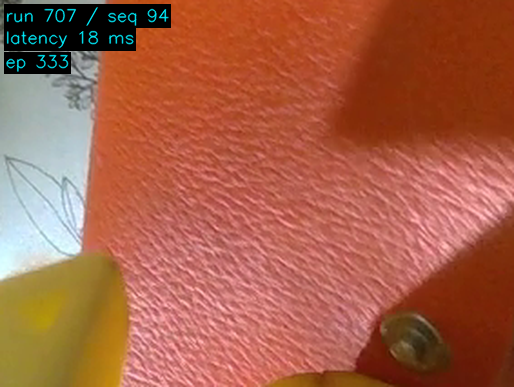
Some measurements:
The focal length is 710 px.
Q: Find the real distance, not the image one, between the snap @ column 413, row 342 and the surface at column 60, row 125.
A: roughly 84 mm
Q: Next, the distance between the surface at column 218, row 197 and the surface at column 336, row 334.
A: They're about 25 mm apart.
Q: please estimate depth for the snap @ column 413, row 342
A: Depth: 86 mm.
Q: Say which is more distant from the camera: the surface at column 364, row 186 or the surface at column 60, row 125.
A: My answer is the surface at column 60, row 125.
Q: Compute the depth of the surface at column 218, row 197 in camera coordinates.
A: Roughly 100 mm.
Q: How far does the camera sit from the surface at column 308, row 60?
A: It's 86 mm away.
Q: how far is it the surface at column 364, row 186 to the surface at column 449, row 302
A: My estimate is 17 mm.
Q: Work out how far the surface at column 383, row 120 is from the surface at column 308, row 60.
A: About 12 mm apart.
